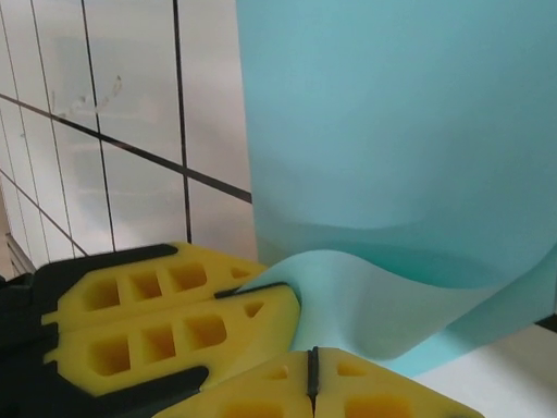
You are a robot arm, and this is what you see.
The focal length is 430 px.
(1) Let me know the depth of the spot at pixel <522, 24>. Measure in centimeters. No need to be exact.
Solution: 7 cm
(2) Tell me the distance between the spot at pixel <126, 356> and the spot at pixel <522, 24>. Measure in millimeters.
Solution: 118 mm
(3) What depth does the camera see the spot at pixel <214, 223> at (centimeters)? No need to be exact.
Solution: 17 cm
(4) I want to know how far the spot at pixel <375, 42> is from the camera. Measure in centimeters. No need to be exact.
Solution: 10 cm
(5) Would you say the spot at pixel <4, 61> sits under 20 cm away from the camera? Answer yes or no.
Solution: No
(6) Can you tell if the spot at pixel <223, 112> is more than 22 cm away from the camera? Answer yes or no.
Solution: No
